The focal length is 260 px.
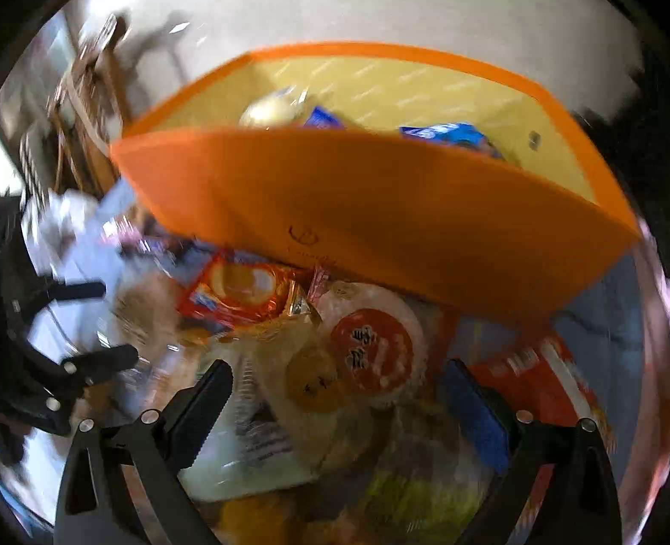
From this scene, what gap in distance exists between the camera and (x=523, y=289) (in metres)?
0.112

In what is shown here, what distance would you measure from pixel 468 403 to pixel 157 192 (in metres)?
0.229

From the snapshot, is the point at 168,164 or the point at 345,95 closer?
the point at 168,164

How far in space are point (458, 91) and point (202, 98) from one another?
0.845 feet

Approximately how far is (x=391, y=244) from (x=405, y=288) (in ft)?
0.136

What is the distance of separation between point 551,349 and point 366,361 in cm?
11.7

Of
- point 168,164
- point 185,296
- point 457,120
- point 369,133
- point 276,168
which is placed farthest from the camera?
point 457,120

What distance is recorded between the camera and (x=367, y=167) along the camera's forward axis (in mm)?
91

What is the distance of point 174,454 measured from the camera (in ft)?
0.175

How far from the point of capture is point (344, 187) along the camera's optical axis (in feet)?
0.340

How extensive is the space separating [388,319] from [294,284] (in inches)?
2.33

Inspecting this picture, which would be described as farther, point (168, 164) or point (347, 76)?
point (347, 76)

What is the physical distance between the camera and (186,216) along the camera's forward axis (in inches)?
6.89

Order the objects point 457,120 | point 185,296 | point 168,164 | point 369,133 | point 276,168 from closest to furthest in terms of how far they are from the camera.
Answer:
point 369,133 → point 276,168 → point 168,164 → point 185,296 → point 457,120

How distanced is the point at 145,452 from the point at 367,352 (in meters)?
0.113

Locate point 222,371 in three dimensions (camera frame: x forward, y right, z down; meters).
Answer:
(0.094, -0.046, 0.039)

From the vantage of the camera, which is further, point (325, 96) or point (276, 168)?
point (325, 96)

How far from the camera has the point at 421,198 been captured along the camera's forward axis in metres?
0.094

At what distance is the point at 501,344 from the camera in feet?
0.485

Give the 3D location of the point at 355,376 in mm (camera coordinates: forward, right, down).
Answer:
(129, 11, 54)

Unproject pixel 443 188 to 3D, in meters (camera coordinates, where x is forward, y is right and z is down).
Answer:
(0.085, 0.038, -0.031)

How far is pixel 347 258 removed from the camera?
149mm

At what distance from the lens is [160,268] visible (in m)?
0.197
